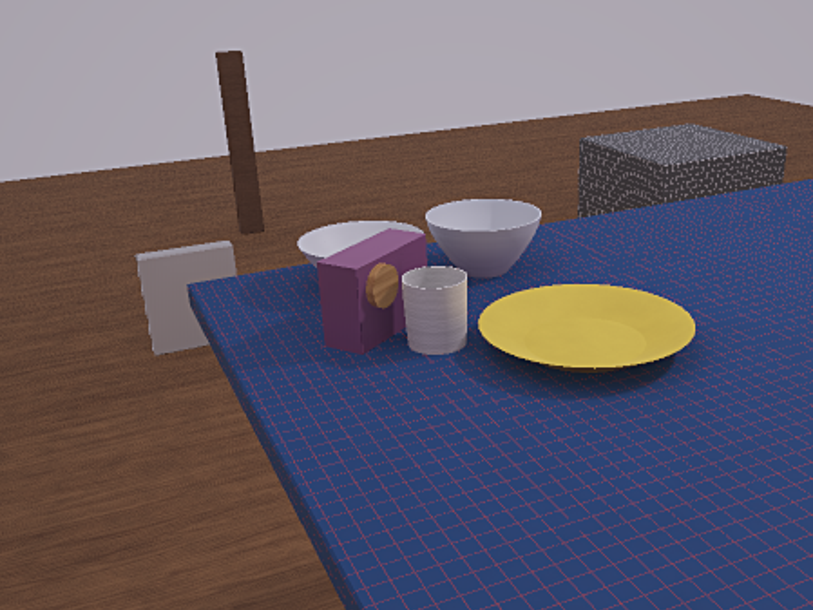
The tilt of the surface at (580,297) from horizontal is 29°.
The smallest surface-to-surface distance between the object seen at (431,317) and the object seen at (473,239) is 11.3 cm.
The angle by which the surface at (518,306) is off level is 29°.
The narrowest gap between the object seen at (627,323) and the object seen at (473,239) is 8.0 cm.
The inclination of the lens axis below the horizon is 22°.
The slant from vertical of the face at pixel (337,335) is 0°.
